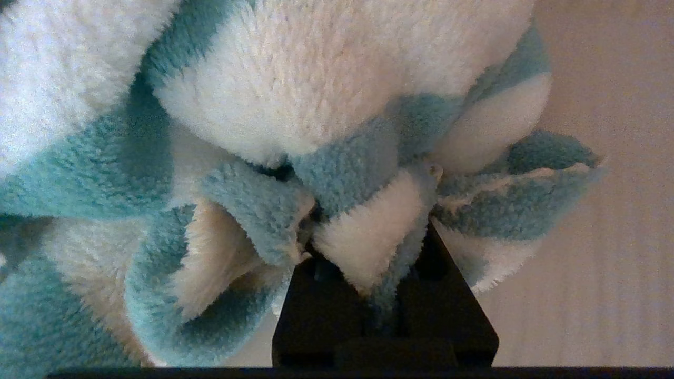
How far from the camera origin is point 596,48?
135 mm

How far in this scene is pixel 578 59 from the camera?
13.6cm

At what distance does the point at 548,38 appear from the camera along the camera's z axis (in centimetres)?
13.7

